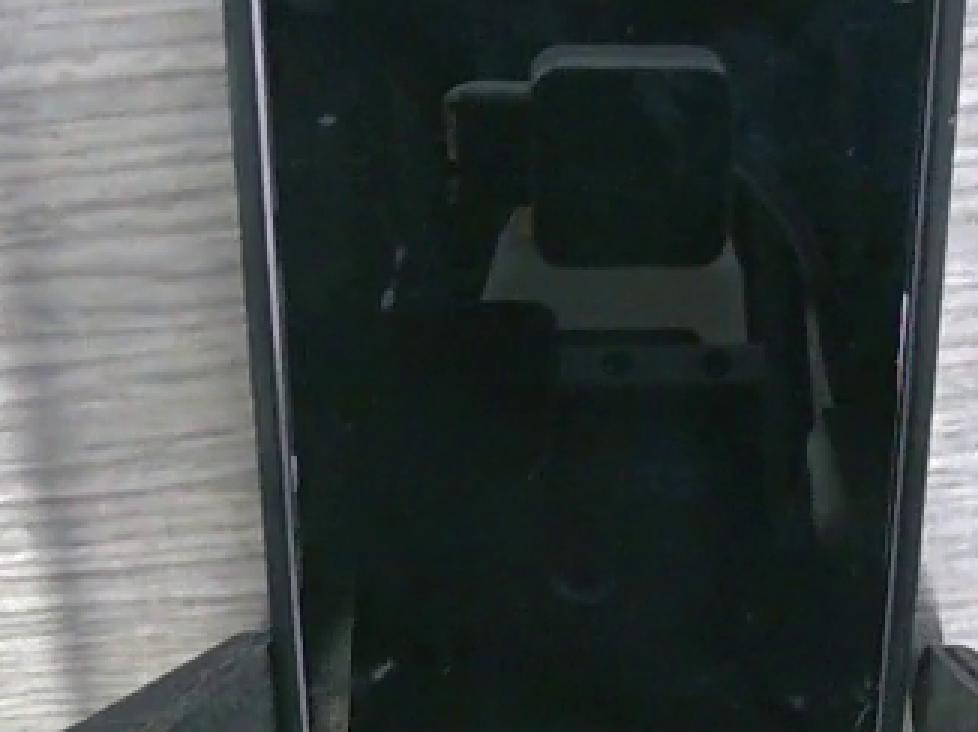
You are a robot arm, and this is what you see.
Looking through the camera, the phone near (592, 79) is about 12.1 cm away.
